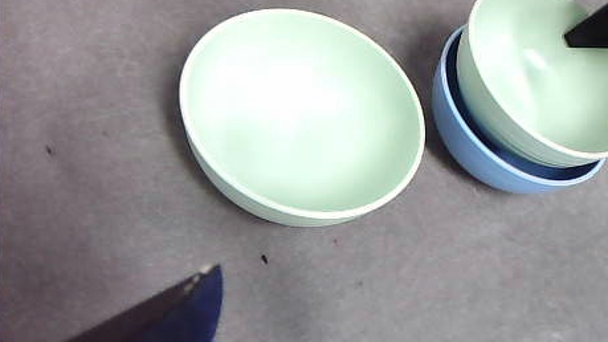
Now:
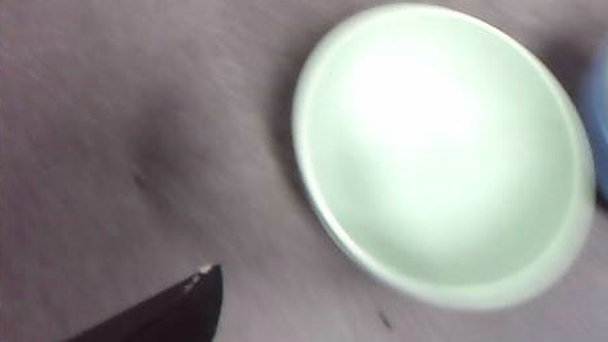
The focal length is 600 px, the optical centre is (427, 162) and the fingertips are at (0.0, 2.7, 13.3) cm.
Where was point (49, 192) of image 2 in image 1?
out of view
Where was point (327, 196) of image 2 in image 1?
[214, 154]
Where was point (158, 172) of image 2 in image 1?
[67, 145]
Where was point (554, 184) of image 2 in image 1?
[405, 142]
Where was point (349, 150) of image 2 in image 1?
[229, 122]
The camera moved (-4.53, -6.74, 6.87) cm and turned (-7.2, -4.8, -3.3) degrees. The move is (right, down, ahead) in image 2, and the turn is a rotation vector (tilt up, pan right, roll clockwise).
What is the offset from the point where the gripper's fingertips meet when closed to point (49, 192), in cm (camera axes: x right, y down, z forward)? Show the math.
Same point in image 1: out of view, so can't triangulate
Depth ≈ 25.1 cm
Right of the camera = (x − centre x) × depth ÷ focal length = (49 − 427) × 25.1 ÷ 600 = -15.8 cm
Down from the camera = (y − centre y) × depth ÷ focal length = (192 − 162) × 25.1 ÷ 600 = 1.3 cm
From the fingertips = (right, down, depth) − fingertips = (-15.8, 1.3, 25.1) − (0.0, 2.7, 13.3) = (-15.8, -1.4, 11.8) cm
Would the fingertips close on that exact spot? no
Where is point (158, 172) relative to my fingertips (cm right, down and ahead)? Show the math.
Same point in image 1: (67, 145)
Lens distortion: small
Without the rotation = (67, 145) rotated by (7.2, 4.8, 3.3) degrees = (132, 53)
Disparity in y = 53 − 172 = -119 px
Pixels from centre = 53 − 162 = -109 px
Depth = (focal length × move down − pixels from centre × move ahead) ÷ disparity = (600 × (-6.74) − (-109) × 6.87) ÷ (-119) = (-4044 − (-748.83)) ÷ (-119) = -3295.17 ÷ (-119) = 27.7 cm
Right of the camera = (x − centre x) × depth ÷ focal length = (158 − 427) × 27.7 ÷ 600 = -12.4 cm
Down from the camera = (y − centre y) × depth ÷ focal length = (172 − 162) × 27.7 ÷ 600 = 0.5 cm
From the fingertips = (right, down, depth) − fingertips = (-12.4, 0.5, 27.7) − (0.0, 2.7, 13.3) = (-12.4, -2.2, 14.4) cm
Would the fingertips close on that exact spot? no
